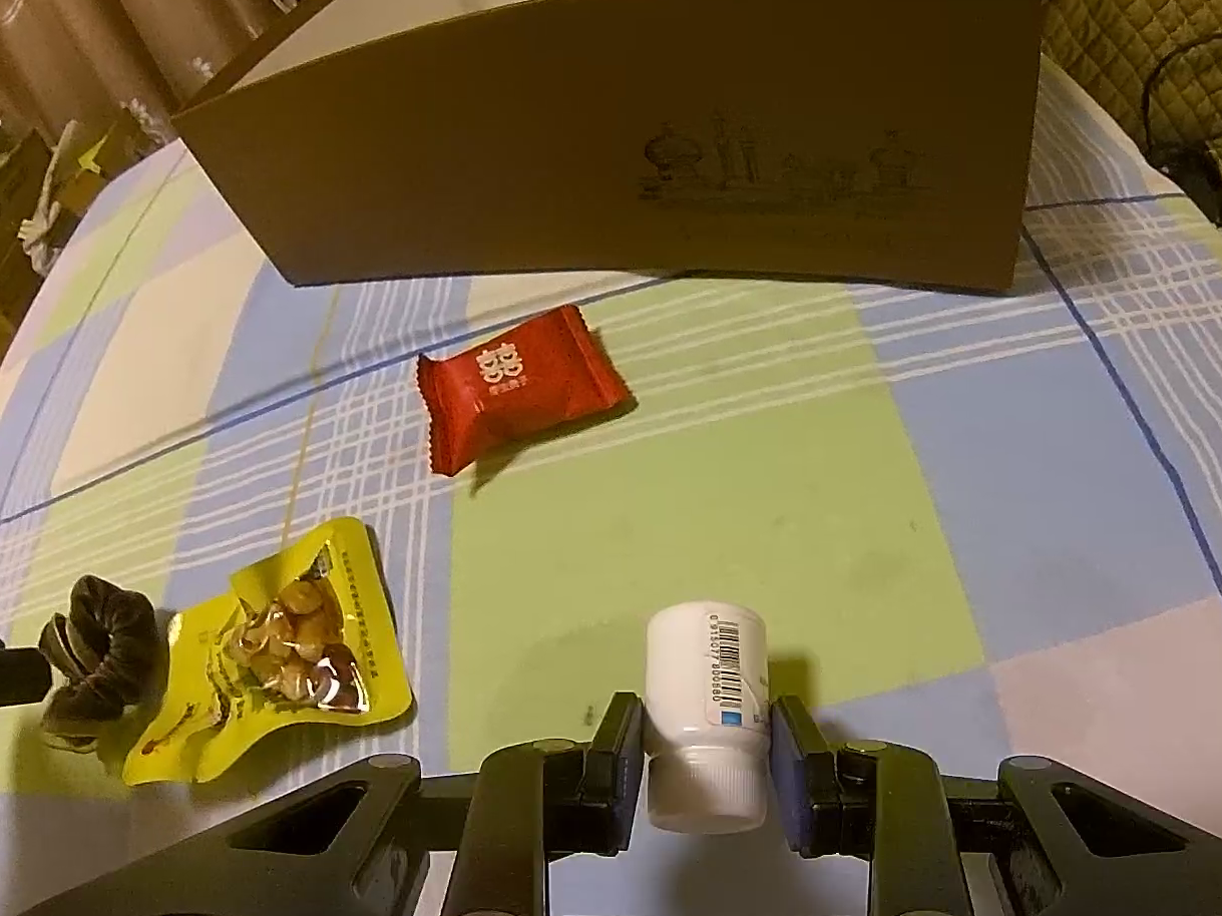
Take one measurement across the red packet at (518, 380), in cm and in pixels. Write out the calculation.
Physical size ≈ 6.3 cm
Endpoints: (430, 418), (599, 347)
Size in the image = √((599 − 430)² + (418 − 347)²) = 183 px
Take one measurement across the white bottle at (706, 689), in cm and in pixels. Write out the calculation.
Physical size ≈ 4.4 cm
Endpoints: (703, 601), (711, 832)
Size in the image = √((711 − 703)² + (832 − 601)²) = 231 px
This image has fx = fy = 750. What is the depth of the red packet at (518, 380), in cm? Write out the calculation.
Distance = focal length × physical size / size in the image = 750 × 6.3 / 183 = 25.8 cm
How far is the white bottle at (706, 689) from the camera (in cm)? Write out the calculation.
Distance = focal length × physical size / size in the image = 750 × 4.4 / 231 = 14.3 cm
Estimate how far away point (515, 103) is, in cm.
21.2
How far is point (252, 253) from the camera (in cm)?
36.7
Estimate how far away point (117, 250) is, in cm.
44.6
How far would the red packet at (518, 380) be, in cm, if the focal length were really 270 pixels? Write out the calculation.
Distance = focal length × physical size / size in the image = 270 × 6.3 / 183 = 9.3 cm
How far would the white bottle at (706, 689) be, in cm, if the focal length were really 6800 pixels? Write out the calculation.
Distance = focal length × physical size / size in the image = 6800 × 4.4 / 231 = 129.5 cm
